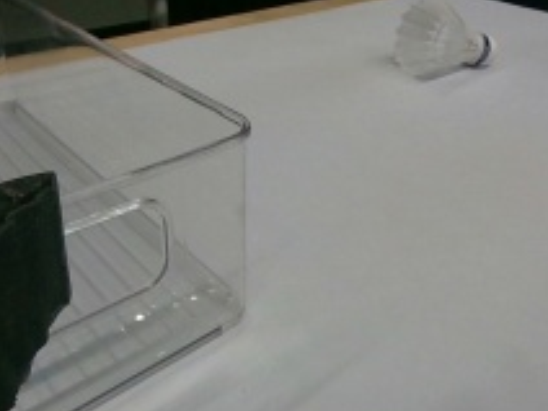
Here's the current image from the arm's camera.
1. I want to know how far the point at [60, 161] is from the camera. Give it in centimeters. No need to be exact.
That's 31 cm.
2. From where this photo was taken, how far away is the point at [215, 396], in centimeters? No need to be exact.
The depth is 18 cm.
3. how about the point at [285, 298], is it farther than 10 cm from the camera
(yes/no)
yes
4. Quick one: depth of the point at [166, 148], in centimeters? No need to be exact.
It's 22 cm away.
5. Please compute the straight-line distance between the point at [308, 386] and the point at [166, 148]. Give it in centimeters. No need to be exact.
10 cm
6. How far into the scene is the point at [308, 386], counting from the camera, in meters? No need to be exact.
0.19 m, roughly.
